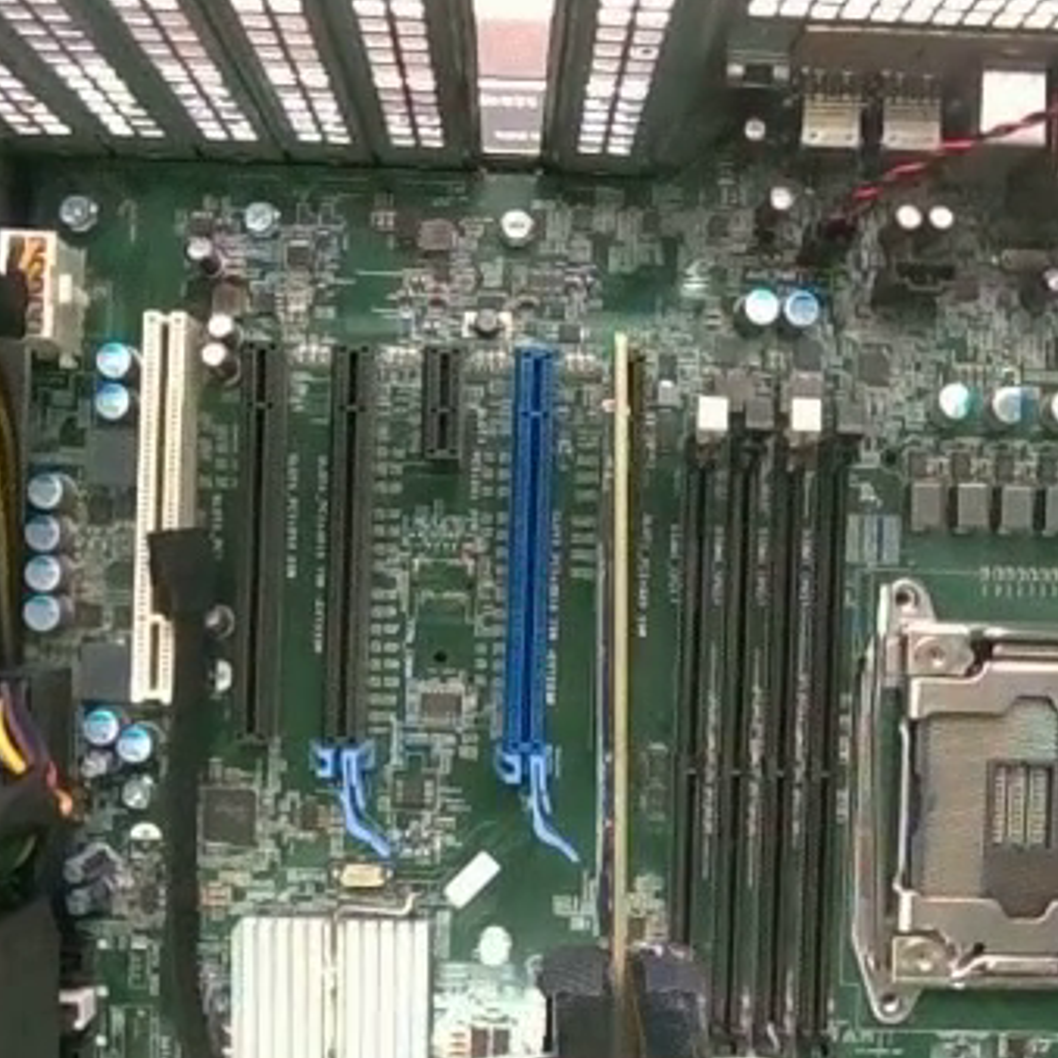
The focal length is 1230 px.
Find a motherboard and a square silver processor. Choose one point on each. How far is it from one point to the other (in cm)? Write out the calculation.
Motherboard: at (716, 563), depth ≈ 28.2 cm
Square silver processor: at (1022, 747), depth ≈ 28.3 cm
Difference in the image plane ≈ 8.3 cm
Depth difference = 28.3 − 28.2 = 0.1 cm
Distance = √(difference in the image plane² + depth difference²) = √(8.3² + 0.1²) = 8.3 cm
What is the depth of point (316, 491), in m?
0.28
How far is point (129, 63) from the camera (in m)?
0.23
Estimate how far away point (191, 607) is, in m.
0.26
